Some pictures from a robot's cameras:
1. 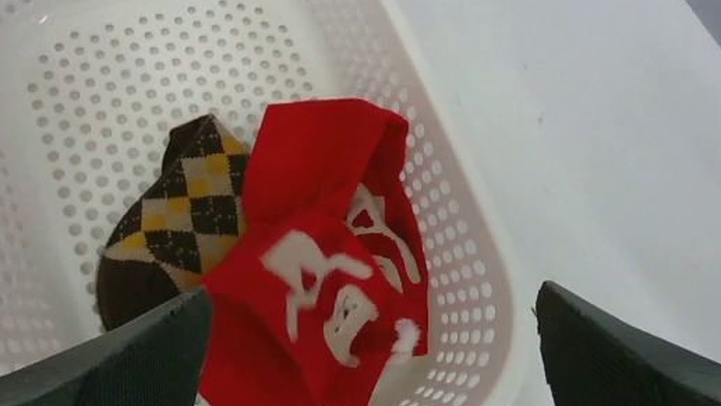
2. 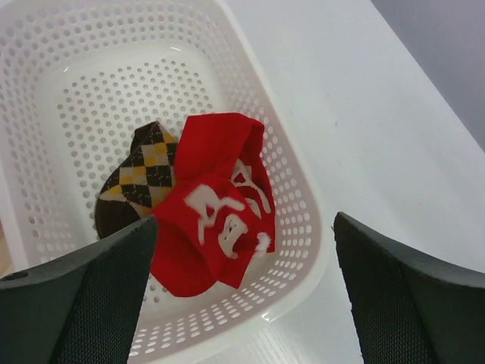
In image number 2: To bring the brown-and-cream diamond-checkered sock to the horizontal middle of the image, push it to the right.
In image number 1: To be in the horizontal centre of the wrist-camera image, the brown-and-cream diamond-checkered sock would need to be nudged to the right.
